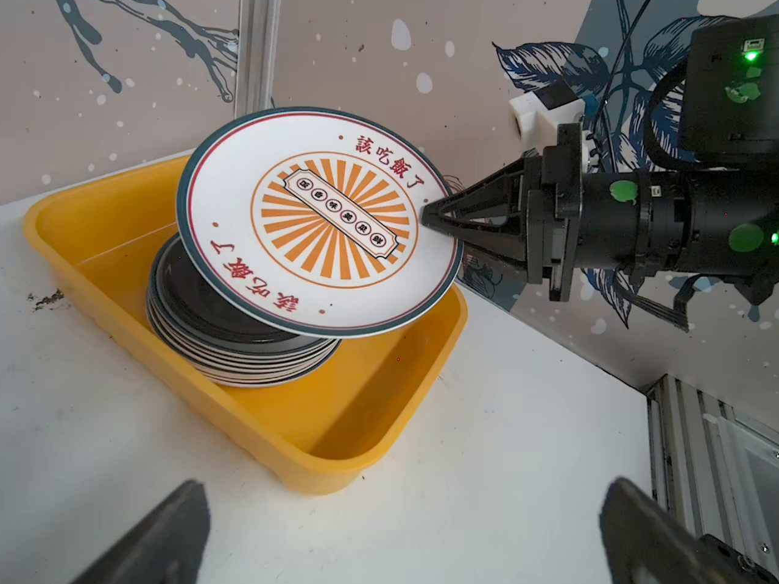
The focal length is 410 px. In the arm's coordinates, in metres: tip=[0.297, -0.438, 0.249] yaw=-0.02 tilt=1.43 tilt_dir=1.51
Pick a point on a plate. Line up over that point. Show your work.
Plate: pixel (320, 228)
Spot straight below the gripper: below the picture
Gap right in the picture ≈ -0.037 m
Gap up in the picture ≈ 0.186 m
Picture right, in the arm's axes = (cos(yaw), sin(yaw)) = (cos(-0.02), sin(-0.02)) = (1.000, -0.020)
Picture up, in the arm's axes = (-sin(yaw), cos(yaw)) = (0.020, 1.000)
Move = gap right * picture right + gap up * picture up = -0.037 * (1.000, -0.020) + 0.186 * (0.020, 1.000) = (-0.033, 0.187) m
Target = tip + move = (0.297, -0.438) + (-0.033, 0.187) = (0.264, -0.251) m
Length of the move = sqrt((-0.033)^2 + 0.187^2) = 0.190 m
Lined up already (within 0.02 m)? 0.190 >= 0.02, so no
